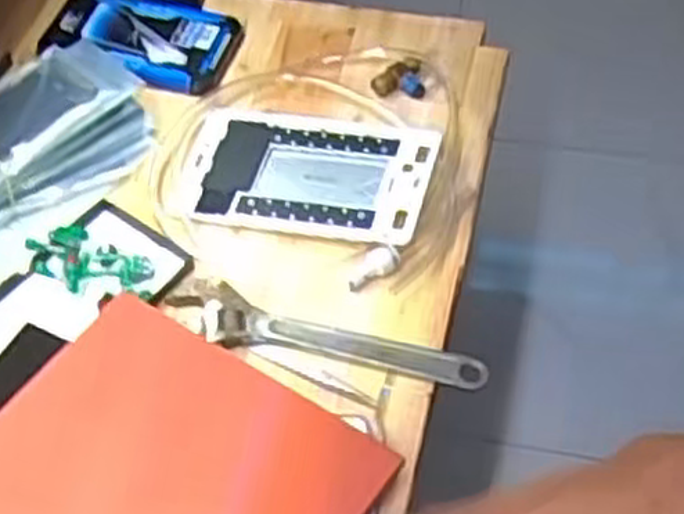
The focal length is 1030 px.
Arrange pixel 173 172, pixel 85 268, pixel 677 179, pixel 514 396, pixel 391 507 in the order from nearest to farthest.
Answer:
pixel 391 507
pixel 85 268
pixel 173 172
pixel 514 396
pixel 677 179

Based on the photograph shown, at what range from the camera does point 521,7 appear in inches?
76.62

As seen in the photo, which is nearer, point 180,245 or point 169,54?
point 180,245

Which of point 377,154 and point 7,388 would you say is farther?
point 377,154

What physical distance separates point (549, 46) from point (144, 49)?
3.757ft

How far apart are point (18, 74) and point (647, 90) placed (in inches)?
50.79

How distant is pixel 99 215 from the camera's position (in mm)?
801

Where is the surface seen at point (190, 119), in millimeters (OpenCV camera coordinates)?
(-127, -114, 874)

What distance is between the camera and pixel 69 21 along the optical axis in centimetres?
92.0

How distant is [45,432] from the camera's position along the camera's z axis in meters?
0.68

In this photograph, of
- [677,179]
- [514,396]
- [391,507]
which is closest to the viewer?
[391,507]

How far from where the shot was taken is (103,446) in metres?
0.68

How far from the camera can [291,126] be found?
86.8cm

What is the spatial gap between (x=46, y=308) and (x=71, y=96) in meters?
0.18

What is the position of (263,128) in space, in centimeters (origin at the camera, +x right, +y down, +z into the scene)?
(-6.5, -10.6, 86.5)

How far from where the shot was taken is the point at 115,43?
90.9 centimetres

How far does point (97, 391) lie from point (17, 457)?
0.223ft

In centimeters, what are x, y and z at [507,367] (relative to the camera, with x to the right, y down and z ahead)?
(23.2, 15.6, 144.3)

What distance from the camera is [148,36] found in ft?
2.98

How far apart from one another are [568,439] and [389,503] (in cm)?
82.0

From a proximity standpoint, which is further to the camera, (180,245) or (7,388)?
(180,245)

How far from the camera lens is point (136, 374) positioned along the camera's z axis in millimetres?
699

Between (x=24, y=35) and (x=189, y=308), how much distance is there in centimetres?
32.5
